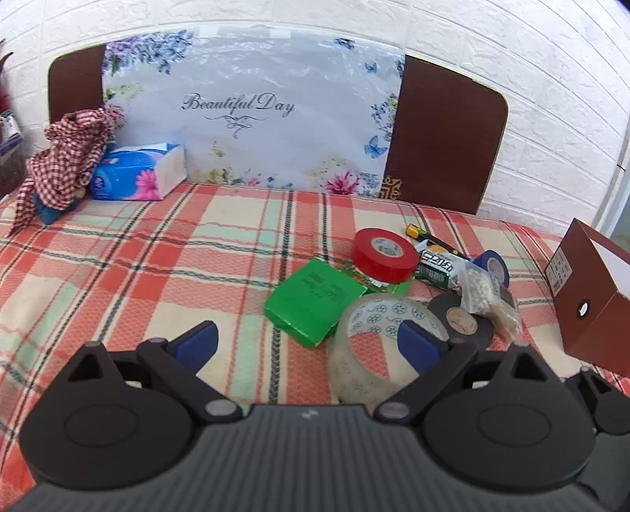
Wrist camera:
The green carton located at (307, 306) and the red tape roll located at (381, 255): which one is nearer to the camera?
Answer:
the green carton
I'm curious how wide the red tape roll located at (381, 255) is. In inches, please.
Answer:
Approximately 2.7 inches.
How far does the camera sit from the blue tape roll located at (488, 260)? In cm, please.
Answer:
Roughly 31.9 centimeters.
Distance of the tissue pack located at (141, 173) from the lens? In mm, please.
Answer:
Roughly 348 millimeters from the viewpoint.
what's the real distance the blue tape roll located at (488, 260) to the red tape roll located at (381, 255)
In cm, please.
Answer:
Estimated: 15.7 centimeters.
